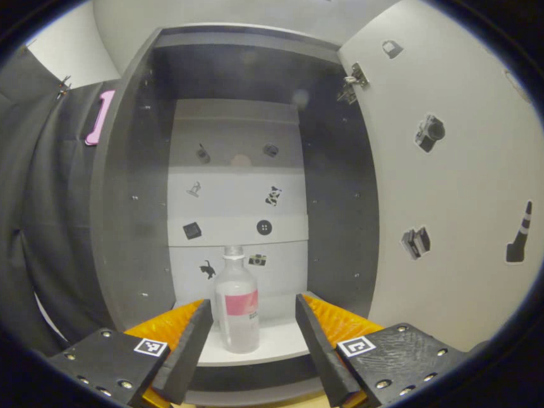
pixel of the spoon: not found
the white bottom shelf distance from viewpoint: 11 inches
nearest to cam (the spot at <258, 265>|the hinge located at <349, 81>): the hinge located at <349, 81>
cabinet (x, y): <135, 220>
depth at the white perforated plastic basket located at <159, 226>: not visible
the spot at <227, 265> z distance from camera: 10 inches
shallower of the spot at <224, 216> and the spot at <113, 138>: the spot at <113, 138>
